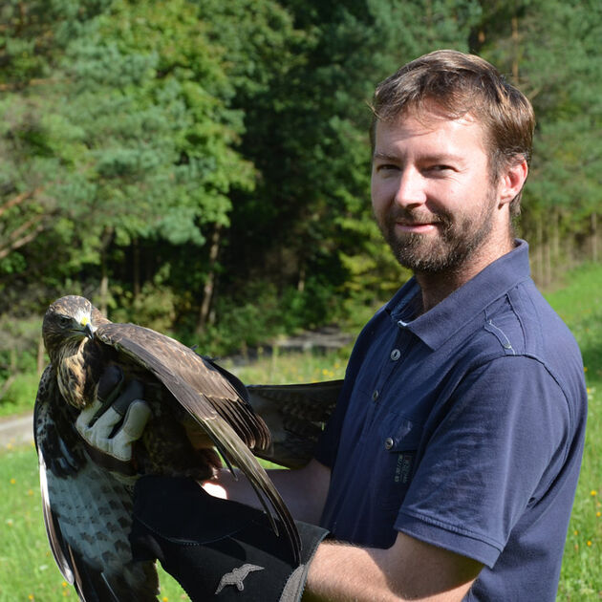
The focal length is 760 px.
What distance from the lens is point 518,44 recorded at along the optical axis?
60.7 feet

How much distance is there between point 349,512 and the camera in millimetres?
1720

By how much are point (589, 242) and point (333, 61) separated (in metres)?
15.0

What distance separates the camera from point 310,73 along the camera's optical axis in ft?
73.4

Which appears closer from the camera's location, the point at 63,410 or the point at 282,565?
the point at 282,565

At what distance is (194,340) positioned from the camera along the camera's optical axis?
22844 millimetres

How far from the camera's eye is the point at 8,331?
15727mm

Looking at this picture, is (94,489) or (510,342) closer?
(510,342)

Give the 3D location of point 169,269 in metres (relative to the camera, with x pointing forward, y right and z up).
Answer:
(23.95, -4.16, 0.98)

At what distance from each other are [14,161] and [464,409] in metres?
13.9

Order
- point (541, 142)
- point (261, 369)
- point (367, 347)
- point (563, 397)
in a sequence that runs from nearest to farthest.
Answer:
point (563, 397) → point (367, 347) → point (261, 369) → point (541, 142)

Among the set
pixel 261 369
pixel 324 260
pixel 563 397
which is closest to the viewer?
pixel 563 397

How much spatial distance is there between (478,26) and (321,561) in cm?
1999

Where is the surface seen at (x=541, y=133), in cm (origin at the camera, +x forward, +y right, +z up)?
(1862, 592, 413)

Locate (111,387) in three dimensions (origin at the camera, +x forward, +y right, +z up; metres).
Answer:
(2.29, -0.57, -0.26)

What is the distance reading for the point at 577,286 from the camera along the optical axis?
22188 mm

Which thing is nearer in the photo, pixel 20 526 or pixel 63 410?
pixel 63 410

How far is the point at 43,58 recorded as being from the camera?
44.9 feet

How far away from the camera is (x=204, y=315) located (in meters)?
24.6

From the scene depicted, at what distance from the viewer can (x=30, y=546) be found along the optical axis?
420 cm

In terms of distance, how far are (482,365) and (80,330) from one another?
1692 millimetres

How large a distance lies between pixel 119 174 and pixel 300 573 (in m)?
14.5

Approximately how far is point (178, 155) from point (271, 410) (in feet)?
52.2
